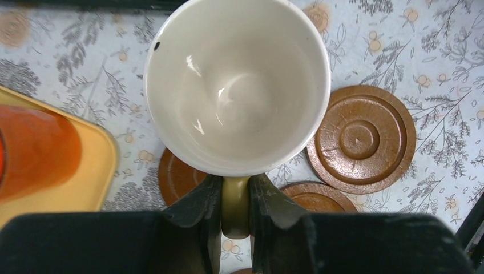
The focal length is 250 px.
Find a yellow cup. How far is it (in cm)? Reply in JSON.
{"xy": [236, 85], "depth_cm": 13.9}
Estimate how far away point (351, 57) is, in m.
0.252
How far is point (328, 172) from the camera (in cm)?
24.9
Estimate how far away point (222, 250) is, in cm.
26.3
